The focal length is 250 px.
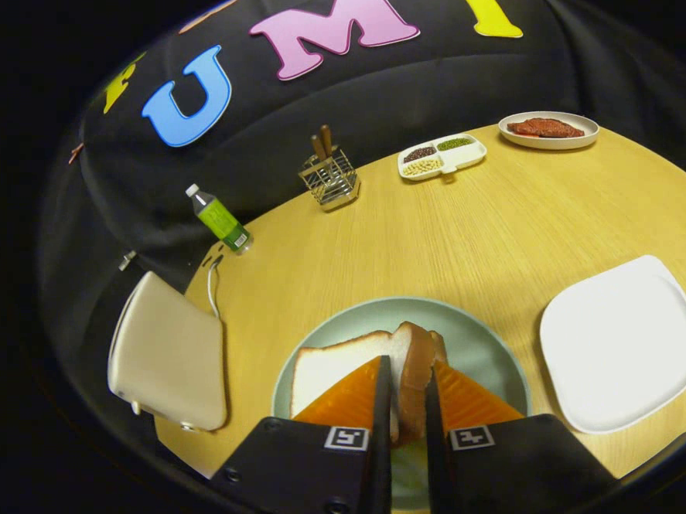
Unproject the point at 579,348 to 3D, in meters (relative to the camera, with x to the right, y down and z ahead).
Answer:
(0.158, 0.076, 0.107)

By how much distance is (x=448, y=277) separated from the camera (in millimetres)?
222

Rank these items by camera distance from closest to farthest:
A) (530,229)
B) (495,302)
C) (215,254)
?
(495,302) → (530,229) → (215,254)

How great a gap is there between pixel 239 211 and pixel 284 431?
751 mm

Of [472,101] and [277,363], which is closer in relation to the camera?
[277,363]

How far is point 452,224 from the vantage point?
0.897 feet

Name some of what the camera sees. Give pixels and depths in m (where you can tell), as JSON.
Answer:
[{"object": "small round plate", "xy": [548, 130], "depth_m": 0.271}, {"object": "white square tray", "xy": [619, 342], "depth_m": 0.085}, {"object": "wooden table", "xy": [465, 229], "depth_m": 0.256}, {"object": "pale green round plate", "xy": [480, 345], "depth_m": 0.150}, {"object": "green bottle", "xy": [220, 219], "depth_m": 0.524}, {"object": "cream toaster", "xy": [167, 353]}]

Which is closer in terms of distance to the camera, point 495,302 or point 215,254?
point 495,302

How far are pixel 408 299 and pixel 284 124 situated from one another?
568mm

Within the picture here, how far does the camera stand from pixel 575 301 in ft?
0.42

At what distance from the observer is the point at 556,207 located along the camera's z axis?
0.20 m

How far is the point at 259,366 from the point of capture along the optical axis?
0.27 metres

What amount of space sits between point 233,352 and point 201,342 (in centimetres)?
5.3

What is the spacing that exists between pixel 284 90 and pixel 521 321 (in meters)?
0.67

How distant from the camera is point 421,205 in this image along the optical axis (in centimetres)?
33.3

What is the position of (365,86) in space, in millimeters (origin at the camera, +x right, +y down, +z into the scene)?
(17, -447, 458)

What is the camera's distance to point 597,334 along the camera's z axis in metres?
0.10

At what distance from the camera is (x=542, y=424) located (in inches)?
1.84
